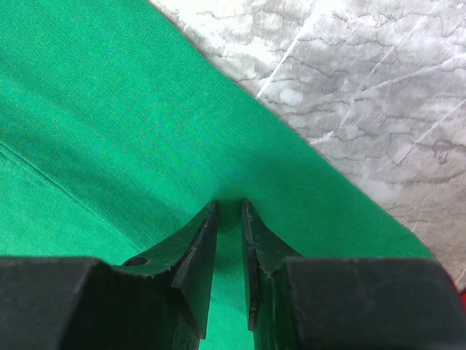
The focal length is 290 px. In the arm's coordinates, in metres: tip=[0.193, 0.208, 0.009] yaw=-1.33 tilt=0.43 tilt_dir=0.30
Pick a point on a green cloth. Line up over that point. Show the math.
Green cloth: at (125, 133)
Spot straight below the gripper: (228, 206)
Offset right in the image ≈ -0.048 m
Offset up in the image ≈ 0.041 m
Image right, in the arm's axes = (cos(yaw), sin(yaw)) = (cos(-1.33), sin(-1.33)) = (0.238, -0.971)
Image up, in the arm's axes = (-sin(yaw), cos(yaw)) = (0.971, 0.238)
Move = offset right * image right + offset up * image up = -0.048 * (0.238, -0.971) + 0.041 * (0.971, 0.238) = (0.028, 0.056) m
Goal = tip + move = (0.193, 0.208) + (0.028, 0.056) = (0.221, 0.264) m
Distance to move = sqrt(0.028^2 + 0.056^2) = 0.063 m
Already lined up (within 0.02 m)? 0.063 >= 0.02, so no
